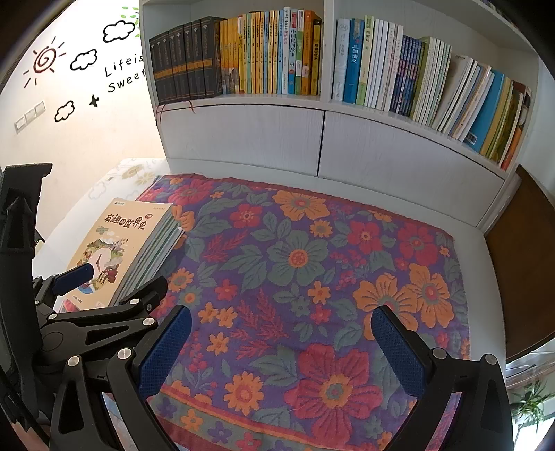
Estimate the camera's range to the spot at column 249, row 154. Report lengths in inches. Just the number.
20.3
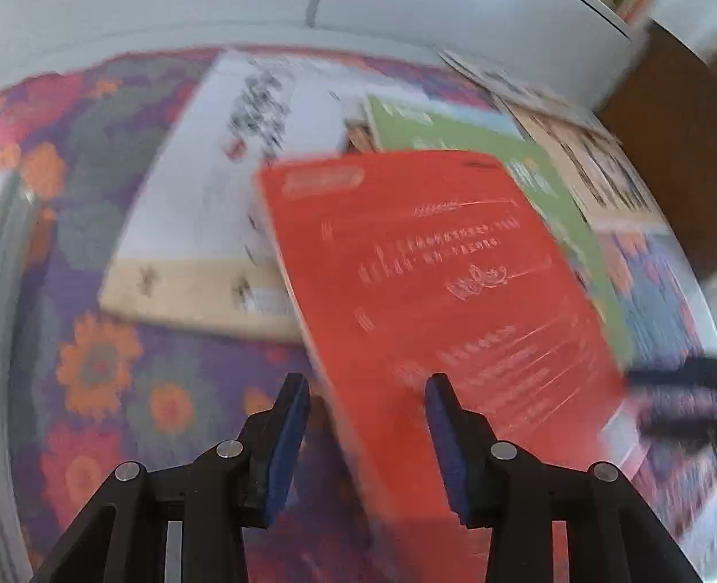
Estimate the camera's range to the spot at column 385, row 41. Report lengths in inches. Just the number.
13.6
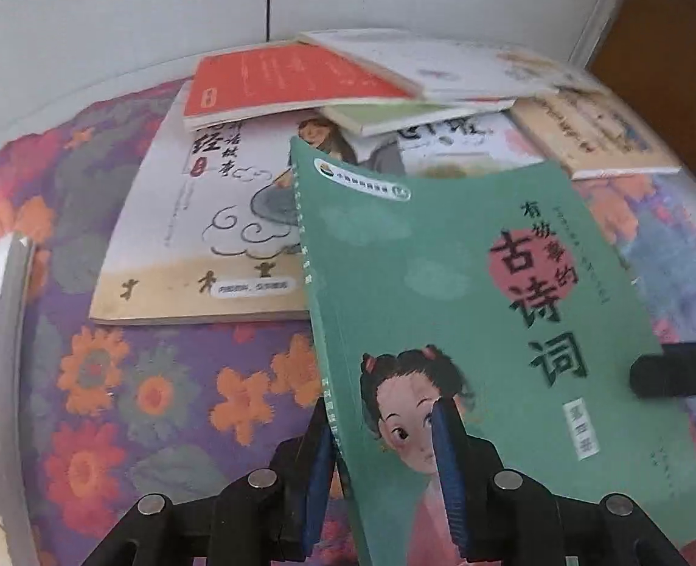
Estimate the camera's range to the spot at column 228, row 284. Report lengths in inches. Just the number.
6.4
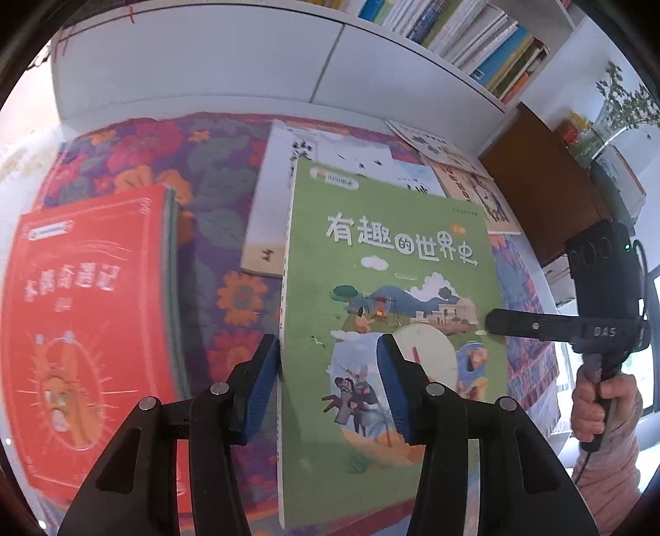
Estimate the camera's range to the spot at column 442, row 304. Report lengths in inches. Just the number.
6.2
